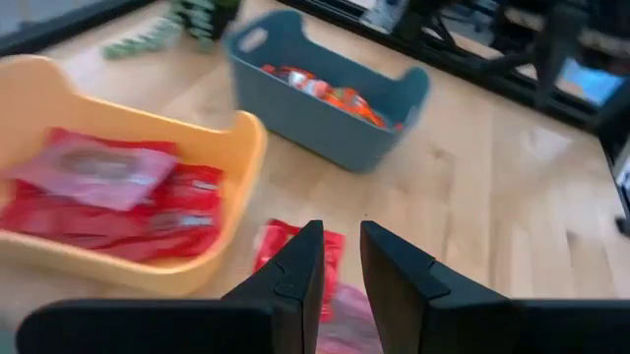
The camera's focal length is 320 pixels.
Point (331, 324) and point (134, 61): how much farther off is the second one? (Unit: metres) Roughly is fine. Number only.
0.15
Point (42, 275) and point (574, 221): how much farther off is the second one? (Unit: metres) Roughly is fine. Number only.
0.15
The red packet at (333, 258) and point (612, 126): how much farther off is the second one? (Unit: metres) Roughly is fine. Number only.
0.25
Give me the range from the camera to point (136, 130). (Unit: metres) Roughly is fine. Number only.
0.28
How much distance separates the camera from point (17, 87)? (Unit: metres) Roughly is fine. Number only.
0.24
The red packet at (333, 258) to point (42, 275), how far? (Unit: metres) Roughly is fine. Number only.
0.21
